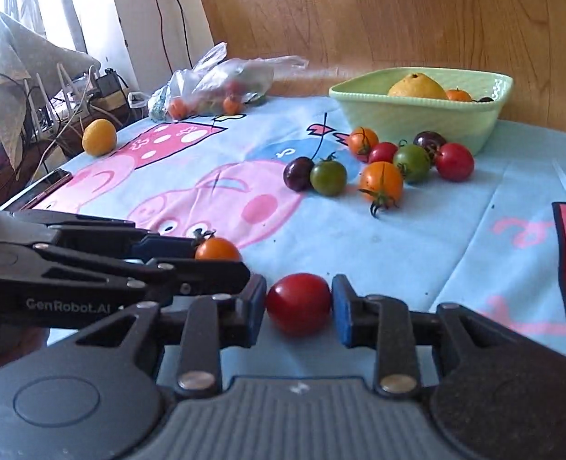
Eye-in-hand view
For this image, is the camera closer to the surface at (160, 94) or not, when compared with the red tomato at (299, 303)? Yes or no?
No.

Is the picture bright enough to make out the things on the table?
Yes, the scene is well lit and the things on the table are easy to make out.

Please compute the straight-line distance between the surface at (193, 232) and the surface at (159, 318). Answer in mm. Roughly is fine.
162 millimeters.

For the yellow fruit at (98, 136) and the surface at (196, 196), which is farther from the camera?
The yellow fruit at (98, 136).

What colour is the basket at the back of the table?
Pale green

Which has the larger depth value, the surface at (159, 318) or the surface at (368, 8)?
The surface at (368, 8).

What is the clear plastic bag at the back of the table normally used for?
Holding or carrying things

